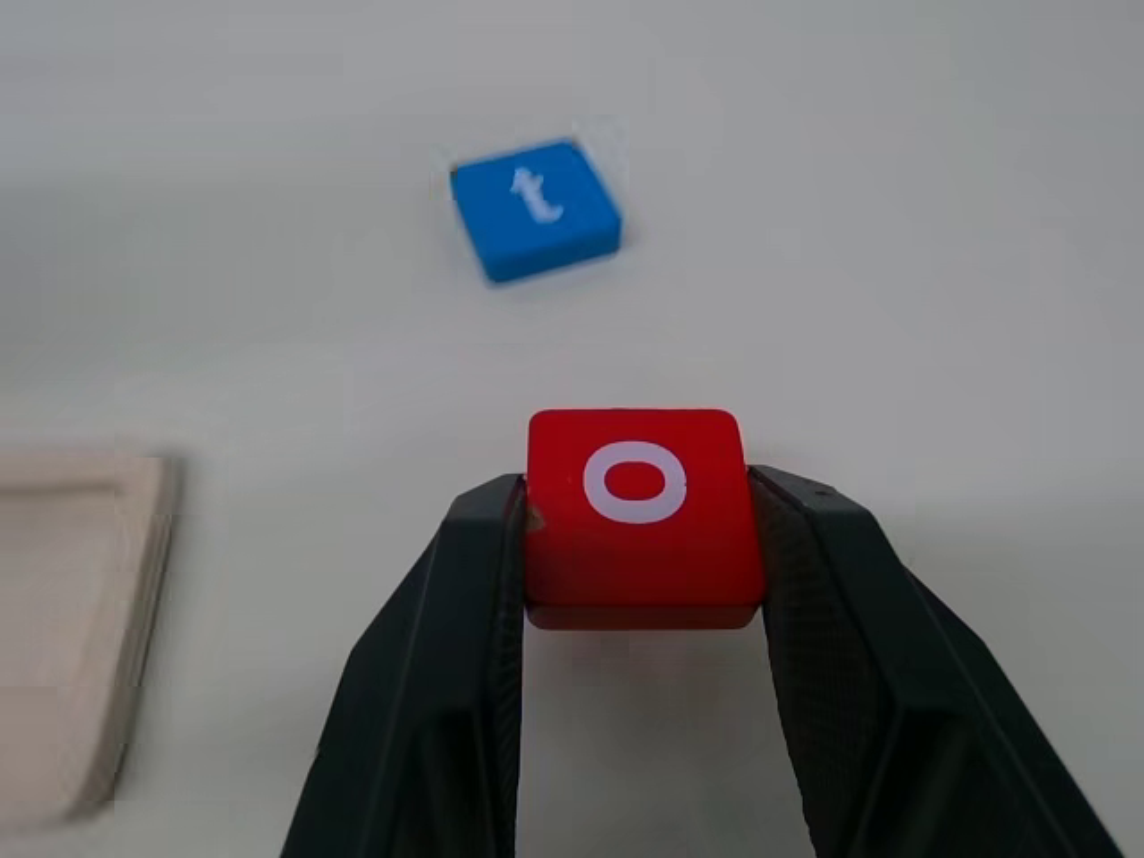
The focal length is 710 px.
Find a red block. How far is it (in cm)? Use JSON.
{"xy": [640, 540], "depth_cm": 9.1}
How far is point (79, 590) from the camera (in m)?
0.117
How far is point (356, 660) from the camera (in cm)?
6.5
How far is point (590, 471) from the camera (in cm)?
9.7
